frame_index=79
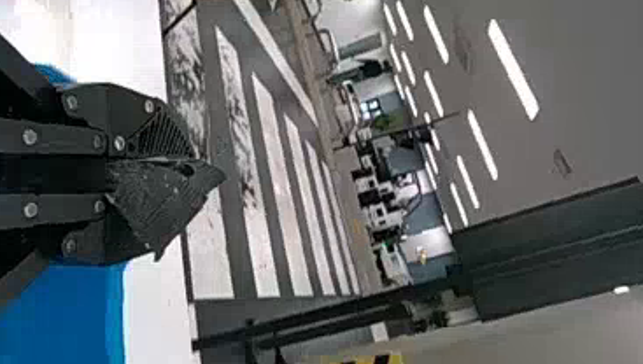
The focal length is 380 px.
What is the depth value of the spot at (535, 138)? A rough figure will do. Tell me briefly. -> About 435 centimeters.
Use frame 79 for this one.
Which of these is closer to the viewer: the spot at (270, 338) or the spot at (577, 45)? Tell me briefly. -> Looks like the spot at (270, 338).
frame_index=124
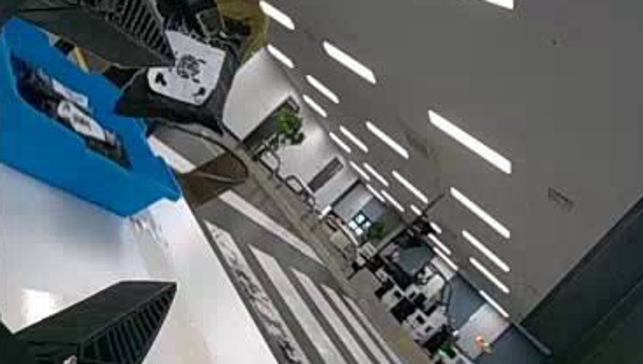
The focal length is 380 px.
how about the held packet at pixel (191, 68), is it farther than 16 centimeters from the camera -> Yep.
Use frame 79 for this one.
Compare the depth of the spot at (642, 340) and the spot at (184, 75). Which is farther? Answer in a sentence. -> The spot at (184, 75) is the more distant one.
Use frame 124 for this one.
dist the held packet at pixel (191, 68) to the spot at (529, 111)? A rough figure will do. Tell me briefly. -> About 356 centimeters, straight-line.
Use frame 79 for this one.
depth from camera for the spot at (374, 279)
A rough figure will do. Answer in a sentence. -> The spot at (374, 279) sits about 718 centimeters away.
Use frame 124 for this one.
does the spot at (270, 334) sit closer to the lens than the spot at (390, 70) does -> Yep.
